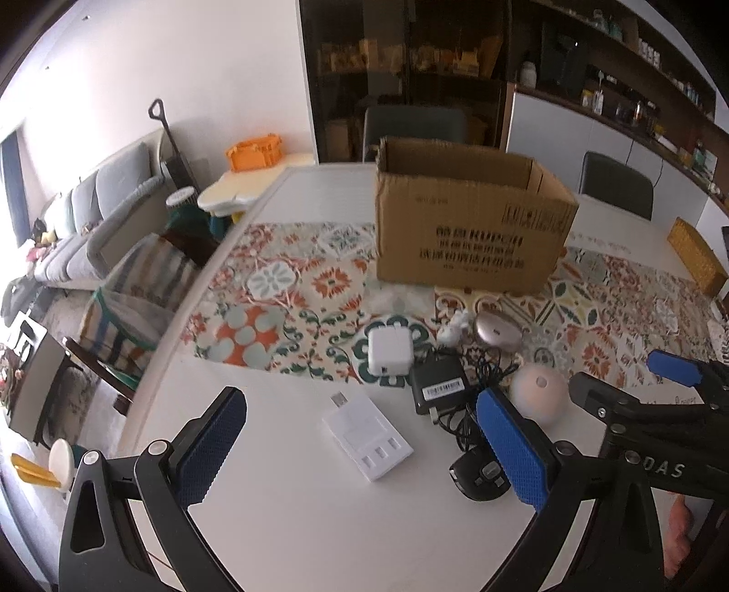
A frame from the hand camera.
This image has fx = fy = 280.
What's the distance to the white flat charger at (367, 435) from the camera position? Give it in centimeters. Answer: 23.1 centimeters
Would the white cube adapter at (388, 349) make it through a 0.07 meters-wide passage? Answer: Yes
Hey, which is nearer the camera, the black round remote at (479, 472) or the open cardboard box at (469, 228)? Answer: The black round remote
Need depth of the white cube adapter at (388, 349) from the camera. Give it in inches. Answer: 10.6 inches
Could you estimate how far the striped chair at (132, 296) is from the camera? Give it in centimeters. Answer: 36.0 centimeters
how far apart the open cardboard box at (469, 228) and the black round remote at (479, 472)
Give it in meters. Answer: 0.241 meters
